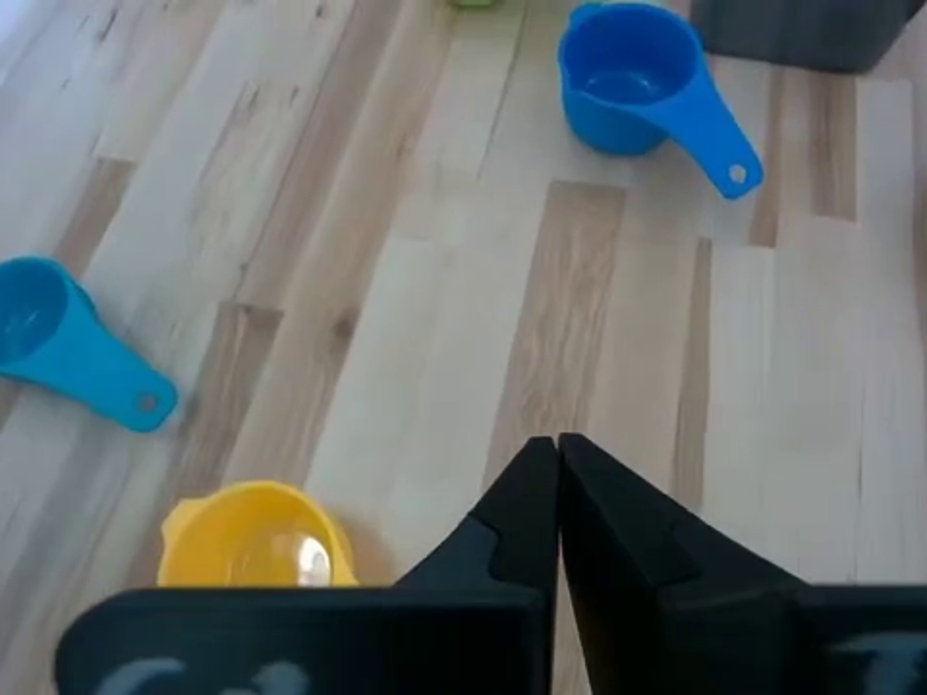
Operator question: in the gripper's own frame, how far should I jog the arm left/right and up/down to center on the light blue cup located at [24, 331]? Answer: Shift 28.1 centimeters to the left and 5.3 centimeters down.
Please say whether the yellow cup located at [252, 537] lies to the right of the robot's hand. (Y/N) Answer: N.
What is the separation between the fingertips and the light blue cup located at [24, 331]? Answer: My estimate: 37.3 centimeters.
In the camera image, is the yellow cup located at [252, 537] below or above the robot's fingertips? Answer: In the camera image, the yellow cup located at [252, 537] is below the robot's fingertips.
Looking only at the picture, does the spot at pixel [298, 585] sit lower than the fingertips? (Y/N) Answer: Y.
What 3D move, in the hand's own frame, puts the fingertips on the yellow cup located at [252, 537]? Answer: Using the gripper's own axes, the move from the fingertips to the yellow cup located at [252, 537] is 12.8 centimeters to the left, 12.8 centimeters down and 15.3 centimeters forward.
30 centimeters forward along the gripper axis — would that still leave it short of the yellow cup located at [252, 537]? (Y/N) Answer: N.
